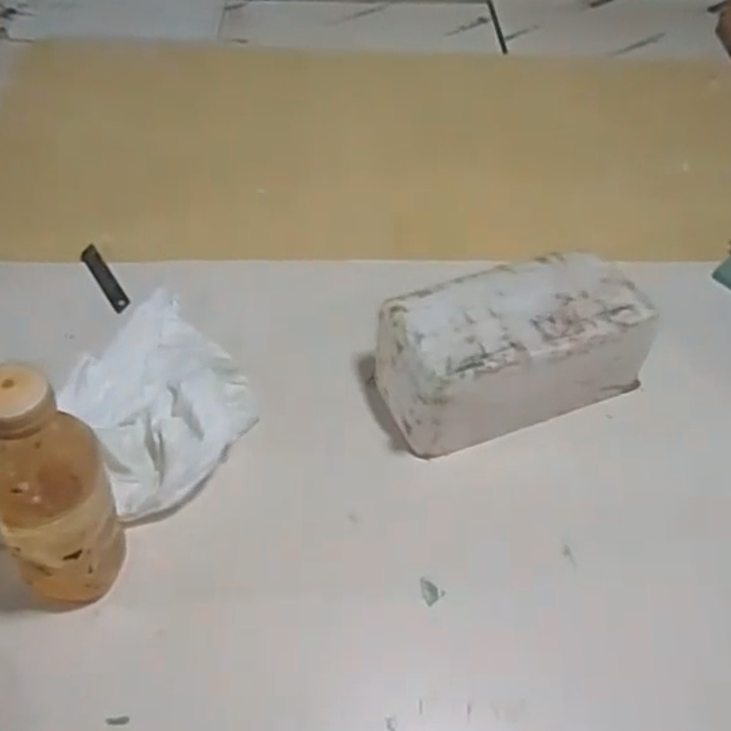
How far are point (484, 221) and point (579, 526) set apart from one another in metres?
0.375

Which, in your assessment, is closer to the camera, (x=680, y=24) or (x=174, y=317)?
(x=174, y=317)

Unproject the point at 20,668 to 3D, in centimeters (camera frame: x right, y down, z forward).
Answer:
(-23.4, 20.5, 52.3)

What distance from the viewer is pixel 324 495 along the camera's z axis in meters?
0.622

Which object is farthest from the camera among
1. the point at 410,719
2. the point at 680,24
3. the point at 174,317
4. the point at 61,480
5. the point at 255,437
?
the point at 680,24

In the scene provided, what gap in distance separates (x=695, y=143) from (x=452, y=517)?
63.3 cm

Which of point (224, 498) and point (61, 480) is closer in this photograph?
point (61, 480)

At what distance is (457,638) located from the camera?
0.556 meters

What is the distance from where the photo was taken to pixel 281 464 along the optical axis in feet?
2.081

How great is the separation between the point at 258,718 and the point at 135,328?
35.2 cm

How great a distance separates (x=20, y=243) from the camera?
2.571 ft

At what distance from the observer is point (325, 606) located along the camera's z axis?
563 mm

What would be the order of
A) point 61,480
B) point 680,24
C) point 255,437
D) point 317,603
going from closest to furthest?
point 61,480
point 317,603
point 255,437
point 680,24

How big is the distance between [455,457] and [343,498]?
99 mm

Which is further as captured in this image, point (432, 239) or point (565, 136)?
point (565, 136)

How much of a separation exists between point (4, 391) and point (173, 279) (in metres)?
0.357

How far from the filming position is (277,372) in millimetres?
683

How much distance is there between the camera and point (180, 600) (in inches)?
22.18

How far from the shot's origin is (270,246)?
0.807 metres

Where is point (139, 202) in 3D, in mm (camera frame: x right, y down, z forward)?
(-242, -174, 829)

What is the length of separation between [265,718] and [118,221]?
0.527 metres

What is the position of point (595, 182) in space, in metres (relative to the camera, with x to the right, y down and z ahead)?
(0.274, -0.218, 0.920)

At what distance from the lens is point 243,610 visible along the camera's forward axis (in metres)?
0.563
